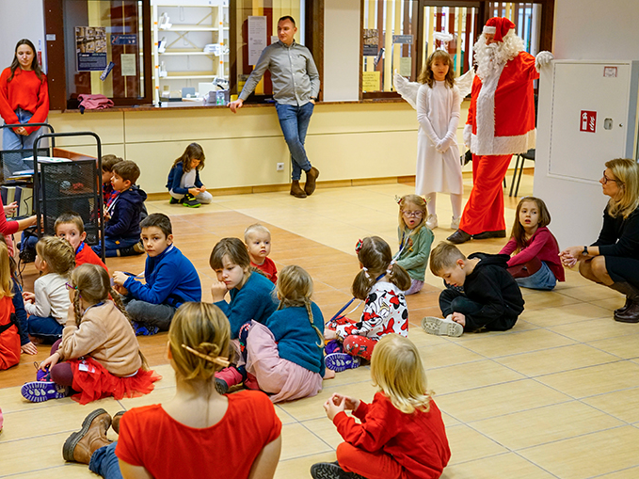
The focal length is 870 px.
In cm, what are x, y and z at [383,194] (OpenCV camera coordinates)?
(77, -54, 1061)

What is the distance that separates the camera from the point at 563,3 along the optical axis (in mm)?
7121

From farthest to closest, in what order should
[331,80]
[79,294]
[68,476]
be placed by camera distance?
[331,80], [79,294], [68,476]

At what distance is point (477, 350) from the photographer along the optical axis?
5.11m

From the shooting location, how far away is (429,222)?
28.7 ft

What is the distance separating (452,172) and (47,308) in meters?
4.83

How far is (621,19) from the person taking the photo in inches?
264

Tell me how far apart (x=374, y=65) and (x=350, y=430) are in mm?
8511

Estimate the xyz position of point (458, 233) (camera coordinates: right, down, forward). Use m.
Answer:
(1.28, -0.05, 8.12)

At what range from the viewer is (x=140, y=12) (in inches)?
386

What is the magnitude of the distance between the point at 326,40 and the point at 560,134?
14.3 feet

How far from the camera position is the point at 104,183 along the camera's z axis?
7.52 m

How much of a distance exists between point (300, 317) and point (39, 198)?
301 cm

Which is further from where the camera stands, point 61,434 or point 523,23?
point 523,23

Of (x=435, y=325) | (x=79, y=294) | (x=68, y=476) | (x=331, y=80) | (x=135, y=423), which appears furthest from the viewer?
(x=331, y=80)

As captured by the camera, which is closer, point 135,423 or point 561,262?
point 135,423

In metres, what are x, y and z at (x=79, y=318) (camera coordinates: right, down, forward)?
(-1.19, 0.39, 4.26)

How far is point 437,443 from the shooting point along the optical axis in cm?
330

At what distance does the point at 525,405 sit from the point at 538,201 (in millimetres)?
2239

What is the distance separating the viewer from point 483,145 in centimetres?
813

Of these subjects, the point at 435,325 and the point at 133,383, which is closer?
the point at 133,383

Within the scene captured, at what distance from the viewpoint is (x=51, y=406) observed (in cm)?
416

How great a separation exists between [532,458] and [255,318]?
151 centimetres
